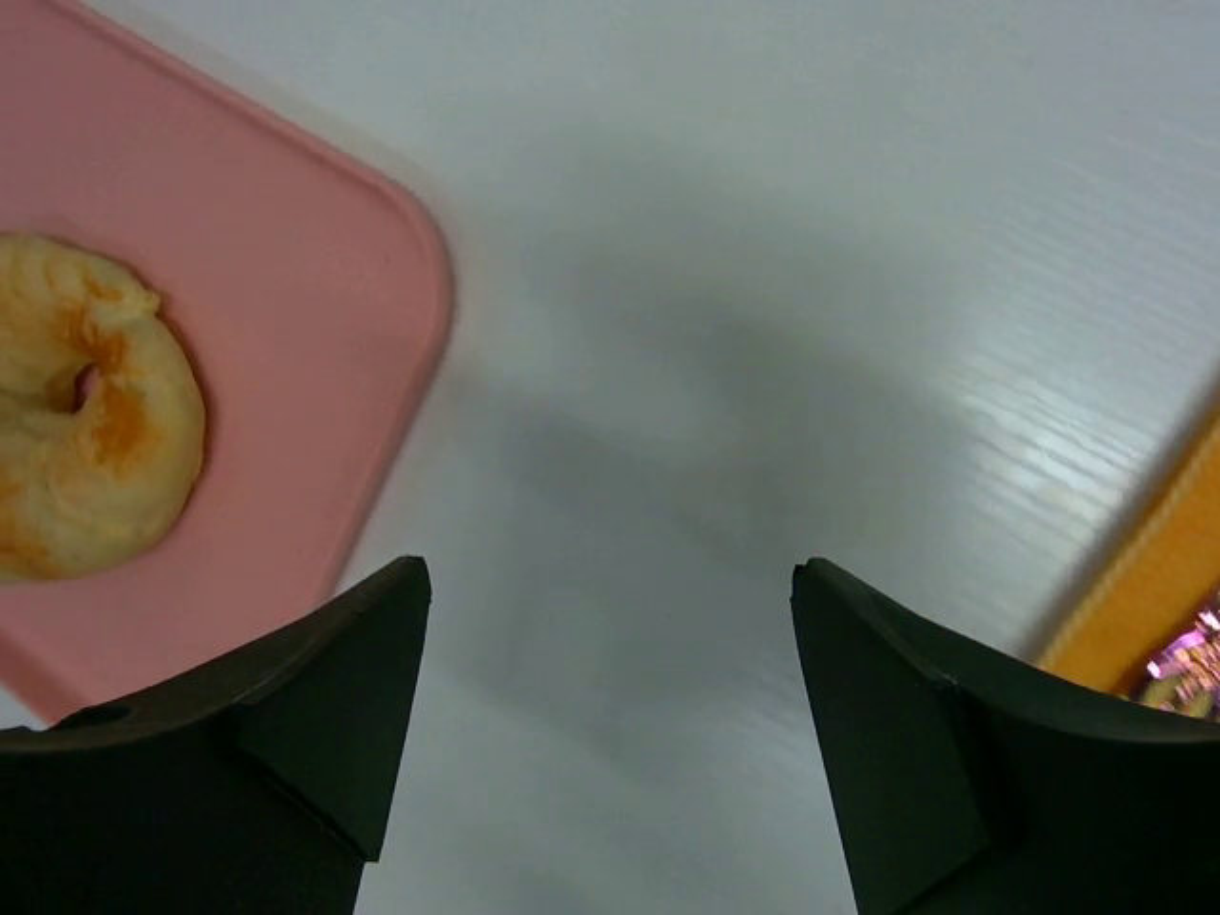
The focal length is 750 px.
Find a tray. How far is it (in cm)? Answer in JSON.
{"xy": [248, 250], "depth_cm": 22.0}
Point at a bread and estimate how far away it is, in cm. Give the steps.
Location: (86, 427)
Edge pixels: (103, 256), (103, 569)
Size in the image = 569 - 256 = 313 px
True size ~ 9.4 cm
Distance from the camera = focal length * true size / size in the image = 750 * 9.4 / 313 = 22.5 cm
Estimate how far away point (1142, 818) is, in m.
0.05
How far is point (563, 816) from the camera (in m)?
0.21
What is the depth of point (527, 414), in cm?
20.1
